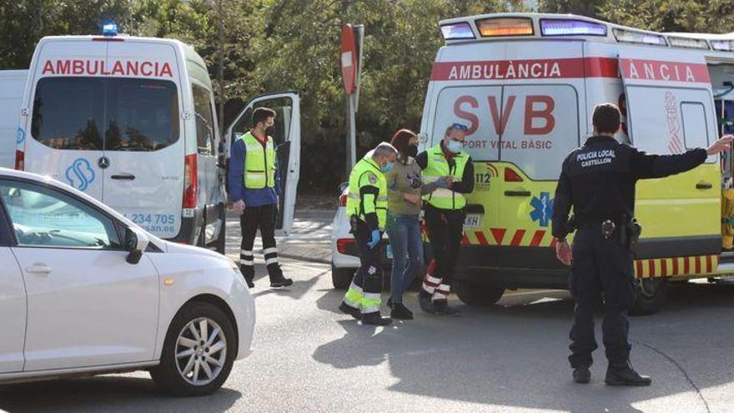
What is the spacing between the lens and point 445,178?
1113 centimetres

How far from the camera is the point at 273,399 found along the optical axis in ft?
25.3

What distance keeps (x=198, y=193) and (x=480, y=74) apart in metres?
3.29

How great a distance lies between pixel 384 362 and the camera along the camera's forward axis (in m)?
9.03

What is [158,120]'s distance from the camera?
12430 millimetres

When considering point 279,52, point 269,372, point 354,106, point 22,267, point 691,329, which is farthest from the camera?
point 279,52

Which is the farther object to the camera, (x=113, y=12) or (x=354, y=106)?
(x=113, y=12)

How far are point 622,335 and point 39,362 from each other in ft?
11.9

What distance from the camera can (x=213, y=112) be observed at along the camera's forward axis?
591 inches

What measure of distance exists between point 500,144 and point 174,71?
3.35 m

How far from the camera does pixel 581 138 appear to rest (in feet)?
35.5

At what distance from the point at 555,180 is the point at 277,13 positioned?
1663 centimetres

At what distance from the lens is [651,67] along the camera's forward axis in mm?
11312

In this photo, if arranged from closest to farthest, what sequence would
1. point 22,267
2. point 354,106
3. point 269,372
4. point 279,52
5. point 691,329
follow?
point 22,267, point 269,372, point 691,329, point 354,106, point 279,52

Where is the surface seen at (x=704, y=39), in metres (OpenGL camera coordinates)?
(3.27, 1.62, -12.18)

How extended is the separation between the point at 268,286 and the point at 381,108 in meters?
16.7

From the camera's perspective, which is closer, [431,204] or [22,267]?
[22,267]

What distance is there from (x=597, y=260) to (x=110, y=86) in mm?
6027

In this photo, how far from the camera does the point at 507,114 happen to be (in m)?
11.3

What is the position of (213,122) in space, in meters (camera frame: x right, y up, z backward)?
(-1.84, 1.01, -15.01)

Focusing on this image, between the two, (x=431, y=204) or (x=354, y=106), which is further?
(x=354, y=106)

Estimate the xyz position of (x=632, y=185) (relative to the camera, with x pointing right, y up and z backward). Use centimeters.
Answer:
(173, 14, -821)

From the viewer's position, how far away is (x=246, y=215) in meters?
13.3
